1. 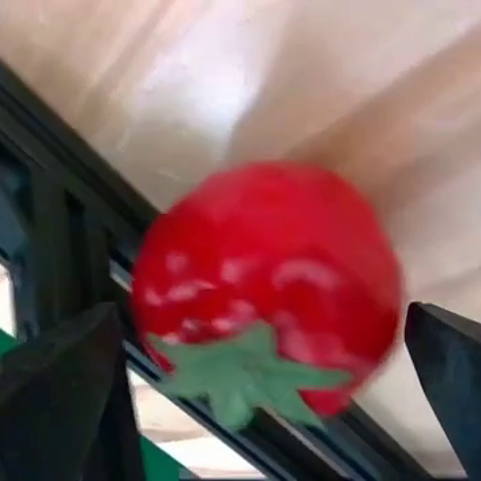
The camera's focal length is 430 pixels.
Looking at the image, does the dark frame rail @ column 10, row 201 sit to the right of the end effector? No.
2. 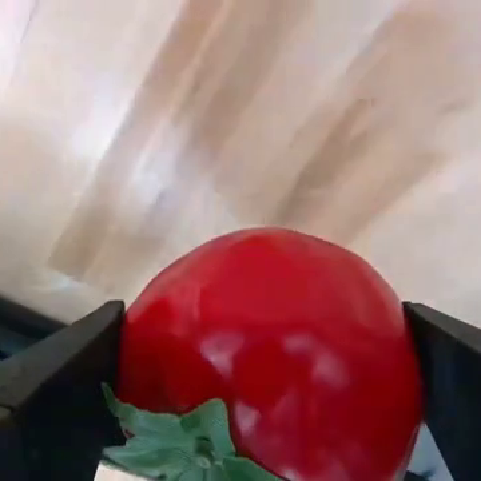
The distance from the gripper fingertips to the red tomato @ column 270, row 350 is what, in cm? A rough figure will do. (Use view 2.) Around 3 cm.
